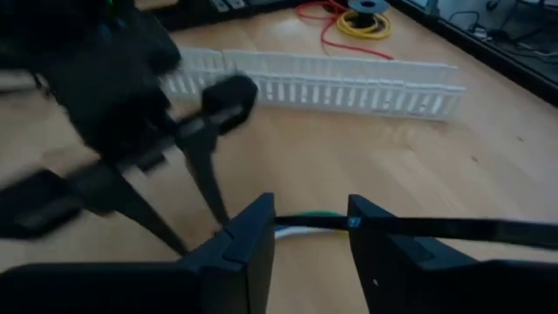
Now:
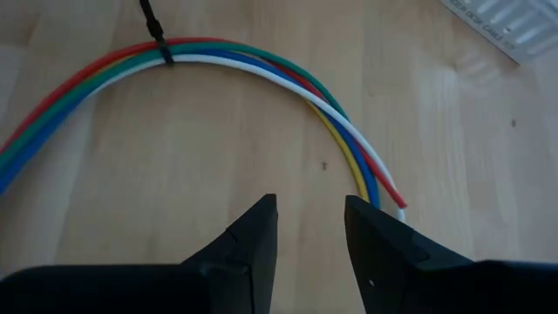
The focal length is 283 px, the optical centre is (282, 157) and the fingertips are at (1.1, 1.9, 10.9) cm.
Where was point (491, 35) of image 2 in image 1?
[414, 115]
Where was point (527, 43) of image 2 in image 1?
[440, 109]
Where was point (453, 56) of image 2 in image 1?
[401, 140]
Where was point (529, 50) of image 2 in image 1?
[444, 112]
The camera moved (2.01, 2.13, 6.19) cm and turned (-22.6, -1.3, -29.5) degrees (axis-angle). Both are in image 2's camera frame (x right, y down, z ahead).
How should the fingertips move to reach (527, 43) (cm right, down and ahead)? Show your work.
Same point in image 1: (440, 109)
Lens distortion: too large to triangulate
Depth ≈ 23.1 cm
Right of the camera ≈ 20.3 cm
Down from the camera ≈ -9.5 cm
From the fingertips = (right, down, depth) − fingertips = (20.3, -9.5, 23.1) − (1.1, 1.9, 10.9) = (19.2, -11.4, 12.2) cm
Would closing now pinch that exact spot? no
